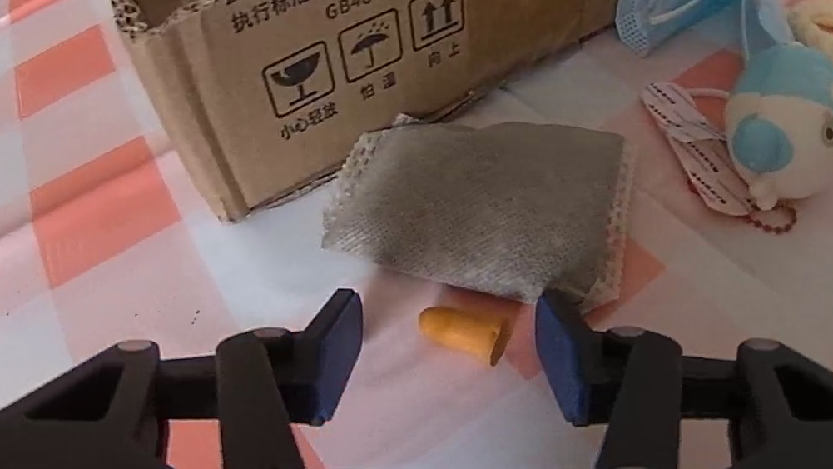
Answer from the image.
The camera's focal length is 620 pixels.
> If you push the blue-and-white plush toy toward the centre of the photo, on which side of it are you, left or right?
right
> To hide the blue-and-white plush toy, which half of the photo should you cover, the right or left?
right
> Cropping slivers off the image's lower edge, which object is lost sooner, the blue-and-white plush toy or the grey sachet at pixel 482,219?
the grey sachet
